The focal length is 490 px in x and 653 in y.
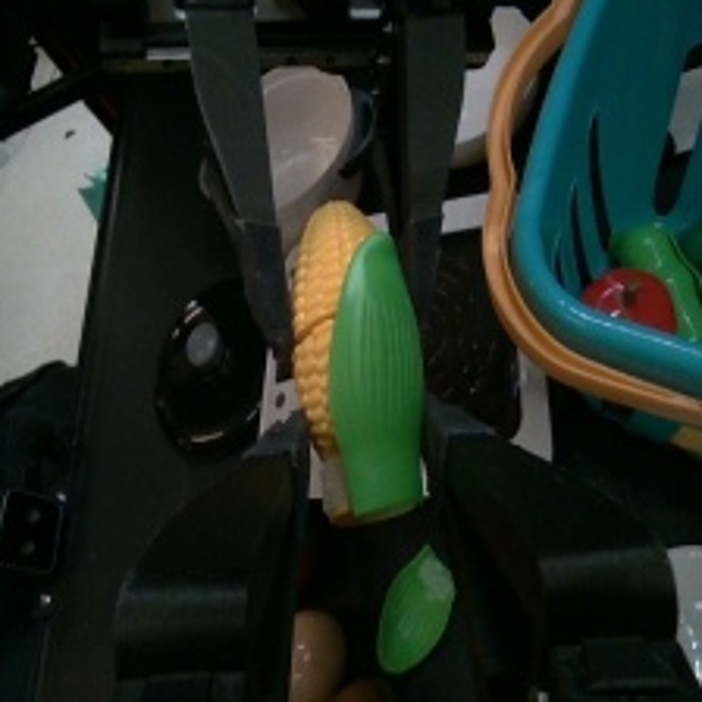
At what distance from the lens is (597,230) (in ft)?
1.022

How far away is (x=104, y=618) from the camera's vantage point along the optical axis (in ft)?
1.189

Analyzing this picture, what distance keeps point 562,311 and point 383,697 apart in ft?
0.572

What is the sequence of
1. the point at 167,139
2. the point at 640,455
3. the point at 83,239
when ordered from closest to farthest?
the point at 640,455 → the point at 167,139 → the point at 83,239

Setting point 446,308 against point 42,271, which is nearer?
point 446,308

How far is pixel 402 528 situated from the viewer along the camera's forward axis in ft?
1.031

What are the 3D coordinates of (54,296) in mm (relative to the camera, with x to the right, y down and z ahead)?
(-1113, -155, 1818)

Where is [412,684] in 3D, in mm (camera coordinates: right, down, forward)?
(35, 143, 276)

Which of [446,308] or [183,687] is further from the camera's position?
[446,308]

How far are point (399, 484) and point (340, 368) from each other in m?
0.027

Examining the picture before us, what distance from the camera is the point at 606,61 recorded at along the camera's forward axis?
10.20 inches

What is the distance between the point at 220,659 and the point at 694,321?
11.46 inches

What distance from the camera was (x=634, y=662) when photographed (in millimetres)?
70

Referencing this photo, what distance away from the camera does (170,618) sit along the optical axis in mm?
70

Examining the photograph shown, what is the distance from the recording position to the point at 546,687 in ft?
0.240

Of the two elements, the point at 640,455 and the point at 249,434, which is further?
the point at 249,434

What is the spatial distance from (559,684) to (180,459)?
0.372 metres

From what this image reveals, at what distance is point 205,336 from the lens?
396 mm

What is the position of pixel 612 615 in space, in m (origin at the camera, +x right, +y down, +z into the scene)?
(0.038, 0.029, 0.071)

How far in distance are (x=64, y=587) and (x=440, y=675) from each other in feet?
0.991

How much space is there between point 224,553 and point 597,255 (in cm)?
30.5

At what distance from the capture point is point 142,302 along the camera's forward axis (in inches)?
19.41

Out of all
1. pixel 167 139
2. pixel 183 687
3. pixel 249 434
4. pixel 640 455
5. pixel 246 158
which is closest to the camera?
pixel 183 687
